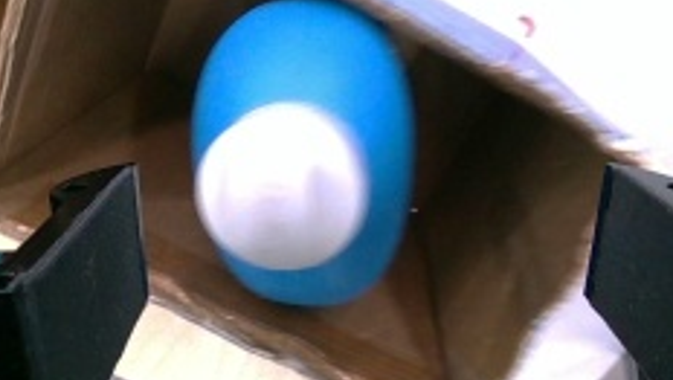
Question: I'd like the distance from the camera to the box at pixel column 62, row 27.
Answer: 18 centimeters, roughly.

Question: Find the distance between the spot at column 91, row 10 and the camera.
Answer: The spot at column 91, row 10 sits about 20 centimeters away.

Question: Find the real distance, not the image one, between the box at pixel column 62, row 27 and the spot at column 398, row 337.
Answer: They're about 14 centimeters apart.

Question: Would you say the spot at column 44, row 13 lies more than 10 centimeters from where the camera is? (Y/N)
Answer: Y

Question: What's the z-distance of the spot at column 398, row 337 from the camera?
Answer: It's 21 centimeters away.

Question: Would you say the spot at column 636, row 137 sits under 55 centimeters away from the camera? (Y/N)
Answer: Y

